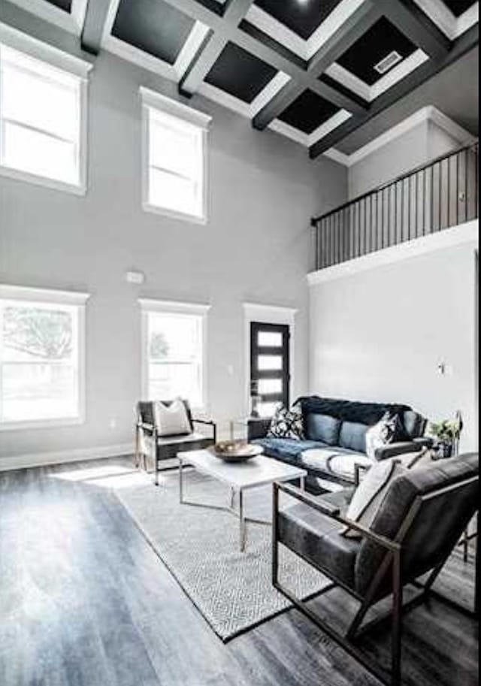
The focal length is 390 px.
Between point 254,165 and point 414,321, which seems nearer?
point 414,321

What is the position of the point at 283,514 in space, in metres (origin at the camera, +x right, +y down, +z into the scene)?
(0.26, 1.05, 2.40)

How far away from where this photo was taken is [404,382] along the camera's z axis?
5.94 metres

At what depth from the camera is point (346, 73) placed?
6340 mm

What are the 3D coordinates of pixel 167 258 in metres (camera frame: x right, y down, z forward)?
(-1.15, -1.32, 6.16)

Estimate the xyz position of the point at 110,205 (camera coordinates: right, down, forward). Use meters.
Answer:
(-1.87, -1.99, 5.67)

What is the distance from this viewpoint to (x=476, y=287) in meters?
5.02

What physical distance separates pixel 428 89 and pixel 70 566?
8024 mm

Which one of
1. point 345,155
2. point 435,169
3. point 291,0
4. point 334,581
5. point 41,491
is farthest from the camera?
point 345,155

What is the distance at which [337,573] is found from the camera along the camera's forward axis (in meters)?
1.97

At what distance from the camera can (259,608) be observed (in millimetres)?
2193

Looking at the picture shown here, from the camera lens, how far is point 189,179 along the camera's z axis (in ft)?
21.4

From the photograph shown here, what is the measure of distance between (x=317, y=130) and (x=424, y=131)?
198 cm

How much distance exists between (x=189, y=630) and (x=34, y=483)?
3085mm

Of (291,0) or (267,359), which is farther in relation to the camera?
(267,359)

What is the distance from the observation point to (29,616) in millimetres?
2139

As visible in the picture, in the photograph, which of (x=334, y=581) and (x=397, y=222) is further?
(x=397, y=222)

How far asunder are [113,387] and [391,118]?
6809mm

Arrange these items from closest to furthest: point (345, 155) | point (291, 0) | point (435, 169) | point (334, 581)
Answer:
point (334, 581)
point (291, 0)
point (435, 169)
point (345, 155)

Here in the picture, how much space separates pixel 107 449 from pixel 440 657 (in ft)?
15.3

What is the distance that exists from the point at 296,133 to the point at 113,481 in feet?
23.3

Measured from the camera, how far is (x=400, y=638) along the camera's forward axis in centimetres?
174

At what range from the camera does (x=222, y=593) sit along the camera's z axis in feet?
7.68
